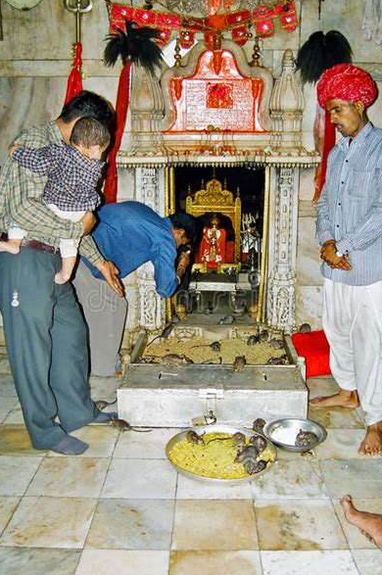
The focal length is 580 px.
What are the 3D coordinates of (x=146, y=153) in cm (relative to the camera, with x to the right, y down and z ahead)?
(-42, -127, 555)

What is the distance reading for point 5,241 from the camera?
3731 mm

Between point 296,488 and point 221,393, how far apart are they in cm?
93

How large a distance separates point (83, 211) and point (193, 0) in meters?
2.79

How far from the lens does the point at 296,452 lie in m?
3.93

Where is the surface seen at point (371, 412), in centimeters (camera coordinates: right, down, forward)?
(129, 89, 412)

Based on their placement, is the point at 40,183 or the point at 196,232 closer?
the point at 40,183

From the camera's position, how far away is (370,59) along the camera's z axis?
5.46m

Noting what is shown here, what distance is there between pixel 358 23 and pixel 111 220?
2996mm

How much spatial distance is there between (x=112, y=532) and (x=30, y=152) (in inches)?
88.6

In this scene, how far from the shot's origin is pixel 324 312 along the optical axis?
4.49m

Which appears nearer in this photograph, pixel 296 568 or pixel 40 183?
pixel 296 568

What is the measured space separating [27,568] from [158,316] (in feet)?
10.8

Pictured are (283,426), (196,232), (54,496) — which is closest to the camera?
(54,496)

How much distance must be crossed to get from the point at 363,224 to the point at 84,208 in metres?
1.86

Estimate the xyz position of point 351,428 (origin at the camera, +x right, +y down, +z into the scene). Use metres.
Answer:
(1.21, 1.07, 4.39)

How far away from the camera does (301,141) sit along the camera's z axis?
18.6ft

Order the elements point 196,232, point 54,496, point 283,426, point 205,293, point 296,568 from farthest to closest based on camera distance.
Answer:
point 205,293 > point 196,232 > point 283,426 > point 54,496 > point 296,568

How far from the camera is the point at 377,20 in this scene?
5313 millimetres

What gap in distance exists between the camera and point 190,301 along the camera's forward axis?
6.17 m

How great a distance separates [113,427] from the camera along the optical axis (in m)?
4.36

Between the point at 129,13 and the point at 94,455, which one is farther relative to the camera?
the point at 129,13

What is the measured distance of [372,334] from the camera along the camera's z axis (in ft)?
13.2
